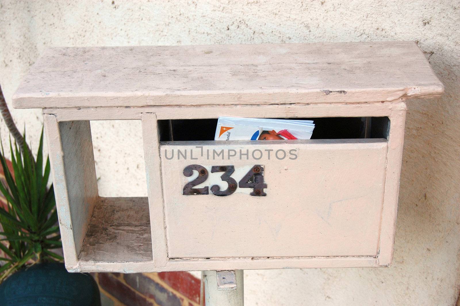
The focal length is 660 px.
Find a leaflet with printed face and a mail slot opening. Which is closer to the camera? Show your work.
Leaflet with printed face: at (262, 128), depth ~ 88.6 cm
Mail slot opening: at (318, 133), depth ~ 105.5 cm
Comparison: 88.6 < 105.5
Closer: leaflet with printed face
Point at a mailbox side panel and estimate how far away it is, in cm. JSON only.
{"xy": [72, 180], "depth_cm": 94.6}
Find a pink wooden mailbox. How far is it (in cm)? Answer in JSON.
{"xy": [290, 183], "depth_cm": 88.0}
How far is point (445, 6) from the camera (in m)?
0.984
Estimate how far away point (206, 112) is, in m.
0.847
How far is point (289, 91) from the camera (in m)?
0.834
